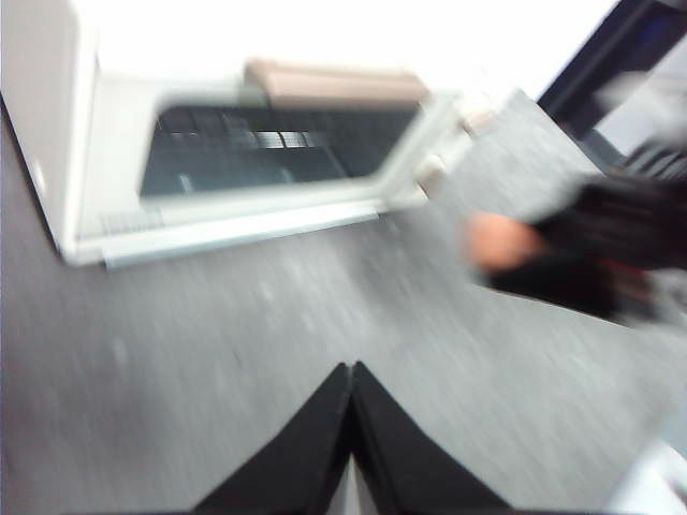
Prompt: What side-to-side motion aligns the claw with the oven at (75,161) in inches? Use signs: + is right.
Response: -5.9

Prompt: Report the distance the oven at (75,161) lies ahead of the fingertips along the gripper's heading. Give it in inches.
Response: 6.3

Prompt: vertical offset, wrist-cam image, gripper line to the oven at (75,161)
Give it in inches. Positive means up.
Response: 1.1

